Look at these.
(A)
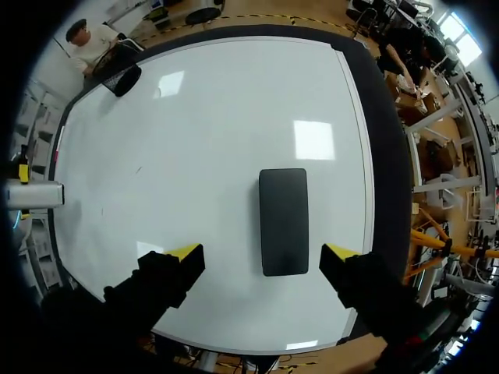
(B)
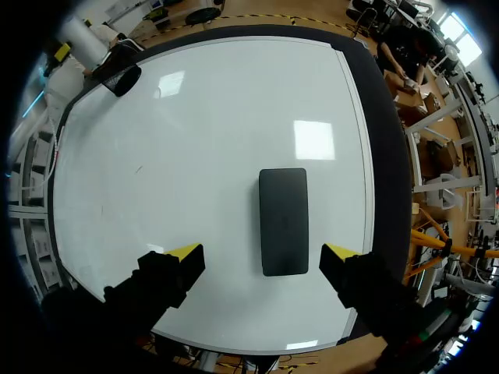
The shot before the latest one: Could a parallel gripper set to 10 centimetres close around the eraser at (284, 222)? Yes.
